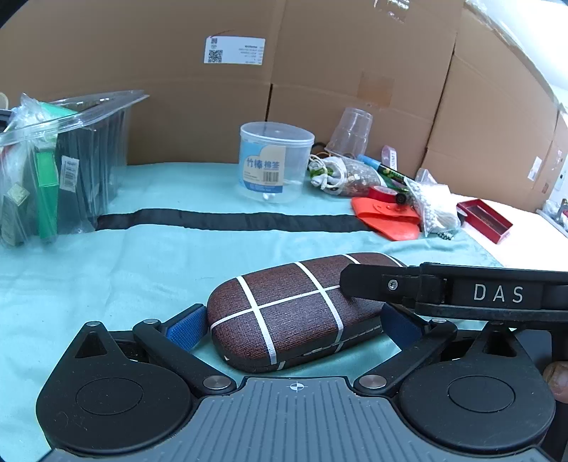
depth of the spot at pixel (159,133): 0.321 meters.
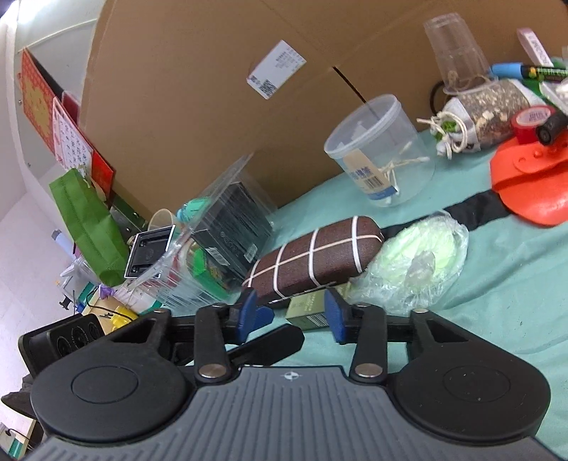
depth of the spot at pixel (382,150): 0.214 meters.
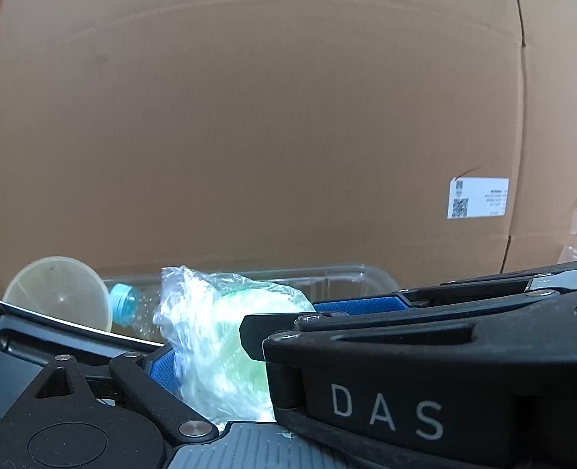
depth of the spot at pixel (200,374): 0.117 meters.
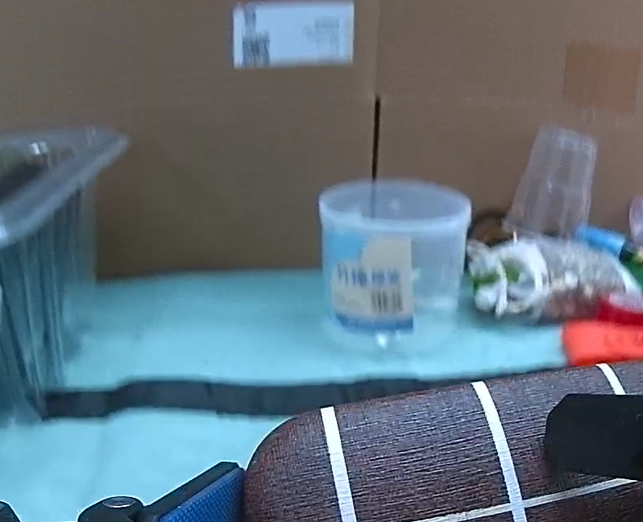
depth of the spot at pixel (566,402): 0.111 meters.
